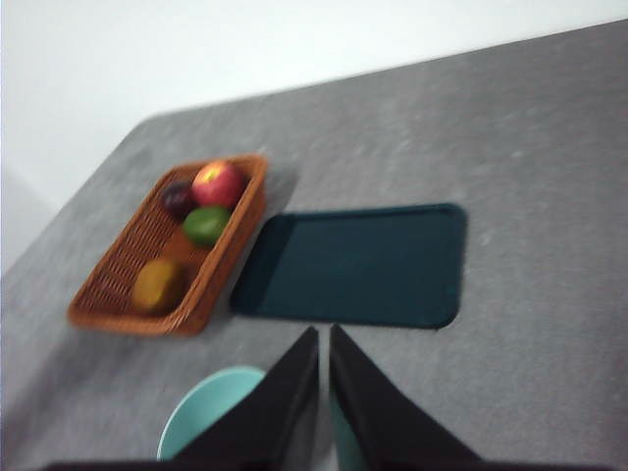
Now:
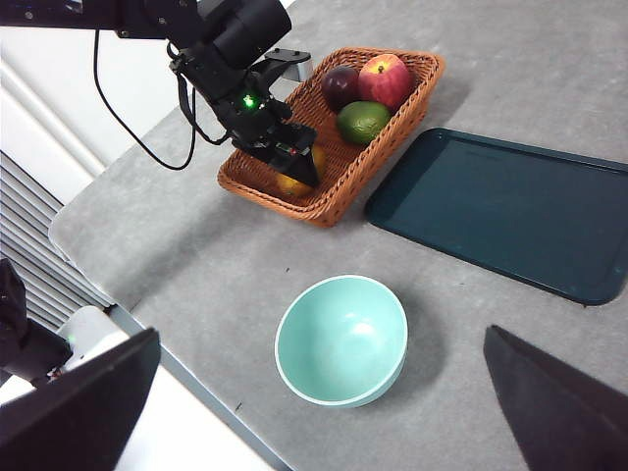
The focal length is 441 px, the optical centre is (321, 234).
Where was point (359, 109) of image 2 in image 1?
[200, 216]
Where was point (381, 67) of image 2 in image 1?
[211, 175]
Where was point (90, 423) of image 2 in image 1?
on the gripper
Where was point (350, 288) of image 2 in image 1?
[228, 385]
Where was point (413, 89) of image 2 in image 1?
[245, 187]
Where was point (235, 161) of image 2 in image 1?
[86, 296]
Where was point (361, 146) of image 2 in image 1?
[210, 247]
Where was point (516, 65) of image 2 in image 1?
[329, 149]
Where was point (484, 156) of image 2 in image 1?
[322, 227]
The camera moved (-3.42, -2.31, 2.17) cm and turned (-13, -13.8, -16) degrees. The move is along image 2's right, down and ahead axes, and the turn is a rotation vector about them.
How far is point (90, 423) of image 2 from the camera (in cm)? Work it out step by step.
Same point in image 1: it moves with the camera, so can't triangulate
Depth ≈ 9.3 cm
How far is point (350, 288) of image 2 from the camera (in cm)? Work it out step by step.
Same point in image 1: (228, 385)
Lens distortion: small
With the camera's turn undone = (228, 385) rotated by (13, 13.8, 16) degrees = (315, 263)
Shift in x = 315 - 350 = -35 px
Pixels from centre = 315 - 321 = -6 px
Depth = (focal length × move right - pixels from centre × move ahead) / shift = (441 × (-3.42) - (-6) × 2.17) / (-35) = (-1508.22 - (-13.02)) / (-35) = -1495.2 / (-35) = 42.7 cm
